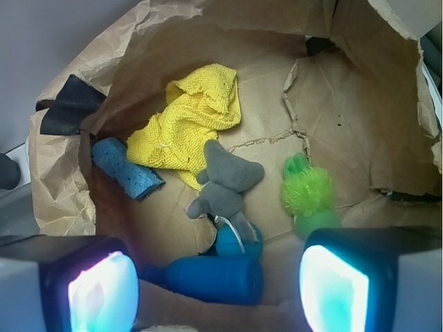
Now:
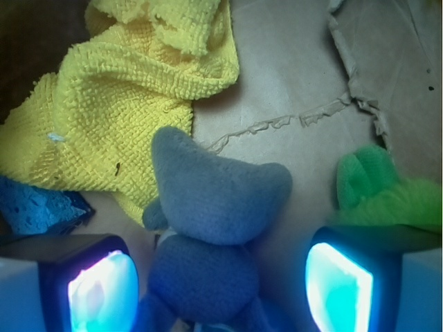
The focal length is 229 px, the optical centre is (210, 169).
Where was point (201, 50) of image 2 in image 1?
[225, 111]
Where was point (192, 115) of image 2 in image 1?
[217, 136]
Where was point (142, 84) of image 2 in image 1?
[197, 122]
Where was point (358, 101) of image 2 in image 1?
[297, 132]
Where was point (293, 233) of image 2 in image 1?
[264, 194]
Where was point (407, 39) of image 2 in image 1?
[327, 99]
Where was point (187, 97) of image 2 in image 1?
[217, 128]
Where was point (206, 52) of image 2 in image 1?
[228, 112]
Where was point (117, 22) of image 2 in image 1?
[185, 92]
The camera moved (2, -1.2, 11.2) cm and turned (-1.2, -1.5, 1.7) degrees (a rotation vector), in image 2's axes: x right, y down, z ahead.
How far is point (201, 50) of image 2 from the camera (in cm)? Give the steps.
Match in image 1: (225, 111)
Lens distortion: small
Without the rotation = (225, 111) rotated by (1.2, 1.5, -1.7) degrees = (229, 105)
Parallax in y = 105 - 50 = 55 px
Pixels from centre = 105 - 169 = -64 px
Depth = (focal length × move down - pixels from centre × move ahead) / parallax = (229 × (-1.2) - (-64) × 11.2) / 55 = (-274.8 - (-716.8)) / 55 = 442 / 55 = 8.0 cm
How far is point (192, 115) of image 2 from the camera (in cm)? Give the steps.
Match in image 1: (217, 136)
Lens distortion: small
Without the rotation = (217, 136) rotated by (1.2, 1.5, -1.7) degrees = (222, 131)
Parallax in x = 222 - 192 = 30 px
Pixels from centre = 222 - 210 = 12 px
Depth = (focal length × move right - pixels from centre × move ahead) / parallax = (229 × 2 - 12 × 11.2) / 30 = (458 - 134.4) / 30 = 323.6 / 30 = 10.8 cm
